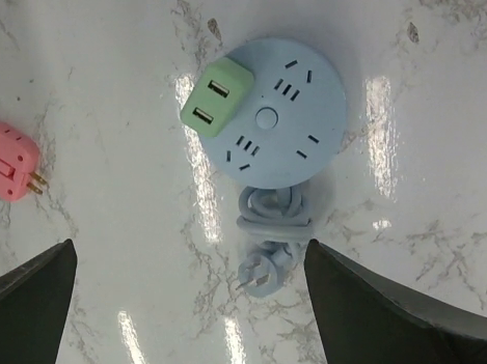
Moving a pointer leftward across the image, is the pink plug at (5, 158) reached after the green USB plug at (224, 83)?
Yes.
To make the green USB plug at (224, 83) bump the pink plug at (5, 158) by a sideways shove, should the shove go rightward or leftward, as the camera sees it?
Leftward.
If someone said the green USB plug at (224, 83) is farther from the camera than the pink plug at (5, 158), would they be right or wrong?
Wrong.
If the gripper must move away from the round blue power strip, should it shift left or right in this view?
Left.
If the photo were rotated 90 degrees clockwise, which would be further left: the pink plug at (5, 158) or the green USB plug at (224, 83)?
The pink plug.
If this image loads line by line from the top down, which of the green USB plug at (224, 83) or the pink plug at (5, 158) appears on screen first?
The green USB plug.
